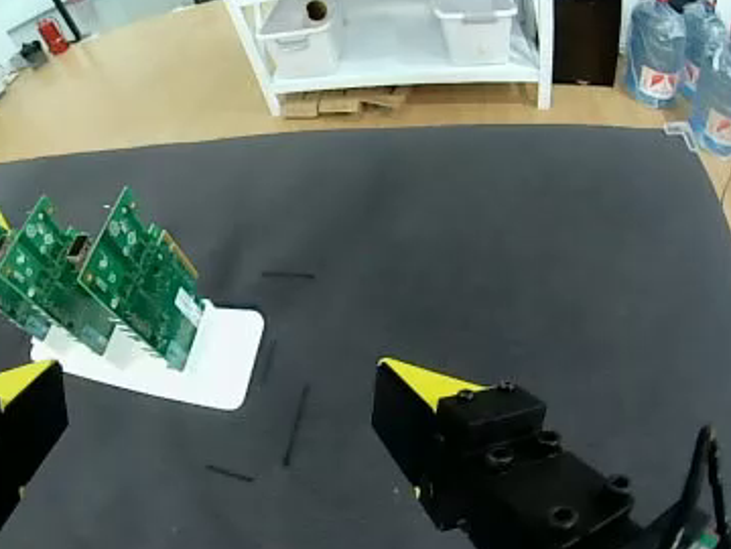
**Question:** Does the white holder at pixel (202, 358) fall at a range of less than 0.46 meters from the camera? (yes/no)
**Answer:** yes

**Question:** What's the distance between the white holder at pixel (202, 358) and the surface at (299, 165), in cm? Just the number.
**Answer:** 21

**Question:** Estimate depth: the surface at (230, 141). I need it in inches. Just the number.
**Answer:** 18

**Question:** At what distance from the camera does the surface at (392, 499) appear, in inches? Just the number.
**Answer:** 9

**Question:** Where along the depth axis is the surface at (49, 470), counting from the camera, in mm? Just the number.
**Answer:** 251

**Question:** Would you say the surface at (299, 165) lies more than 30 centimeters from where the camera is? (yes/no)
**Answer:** yes

